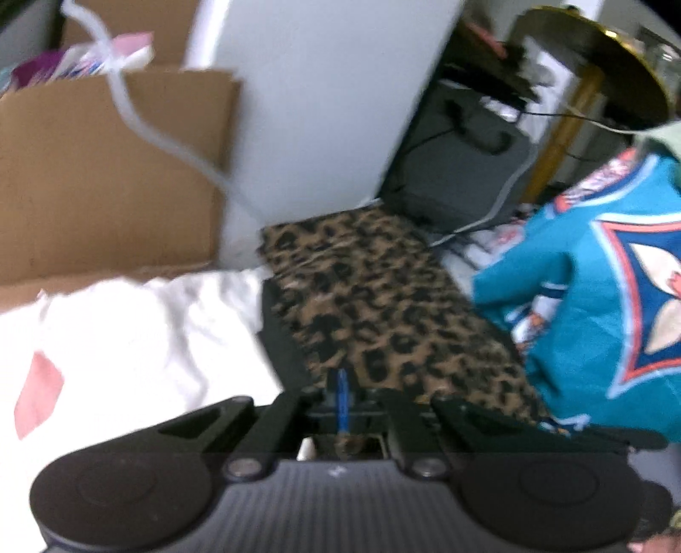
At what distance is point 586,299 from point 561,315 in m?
0.03

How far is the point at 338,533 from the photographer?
41mm

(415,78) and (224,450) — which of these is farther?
(415,78)

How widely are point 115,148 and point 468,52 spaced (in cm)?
55.0

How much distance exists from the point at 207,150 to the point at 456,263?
40.6 centimetres

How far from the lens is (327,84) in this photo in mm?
234

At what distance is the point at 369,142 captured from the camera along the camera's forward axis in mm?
302

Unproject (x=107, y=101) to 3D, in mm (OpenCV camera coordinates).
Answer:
(-173, -151, 154)

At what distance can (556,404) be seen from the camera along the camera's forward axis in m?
0.27

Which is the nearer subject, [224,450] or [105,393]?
[224,450]

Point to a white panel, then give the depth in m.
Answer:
(319, 106), 0.248 m

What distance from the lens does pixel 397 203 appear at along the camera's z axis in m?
0.56

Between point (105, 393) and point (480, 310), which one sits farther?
point (480, 310)

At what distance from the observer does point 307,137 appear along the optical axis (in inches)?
10.52

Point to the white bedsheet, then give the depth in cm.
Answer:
[127, 340], 21.6 cm

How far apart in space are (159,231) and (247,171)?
0.338 feet

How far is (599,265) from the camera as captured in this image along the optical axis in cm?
19.6

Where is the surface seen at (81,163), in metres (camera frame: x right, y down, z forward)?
(-0.211, -0.115, 0.178)

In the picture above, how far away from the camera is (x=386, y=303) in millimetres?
243
